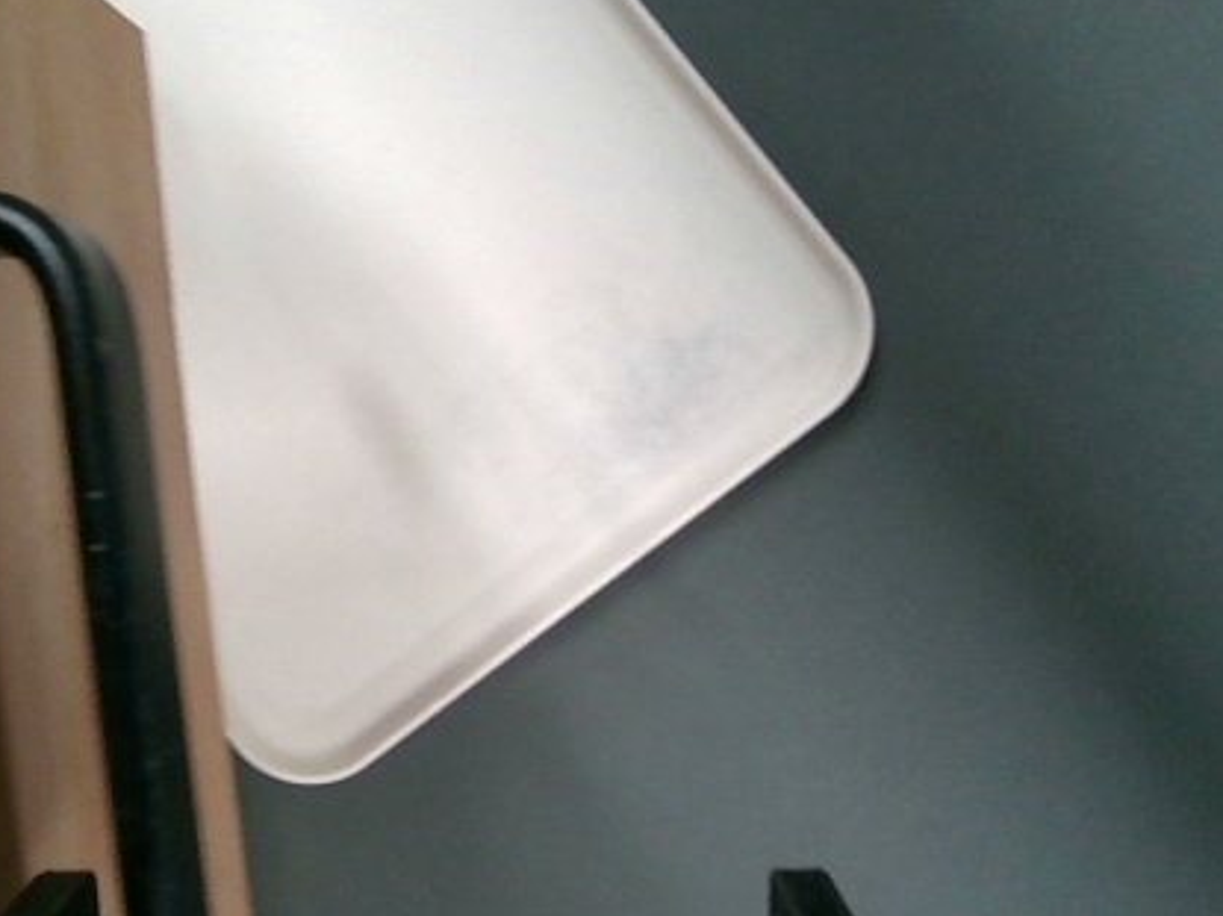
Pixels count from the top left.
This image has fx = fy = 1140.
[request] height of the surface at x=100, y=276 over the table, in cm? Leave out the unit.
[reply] 25.1
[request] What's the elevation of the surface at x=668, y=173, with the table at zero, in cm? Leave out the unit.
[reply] 0.0
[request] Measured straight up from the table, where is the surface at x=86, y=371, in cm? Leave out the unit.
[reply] 25.5
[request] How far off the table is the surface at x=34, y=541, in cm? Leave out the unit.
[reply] 22.6
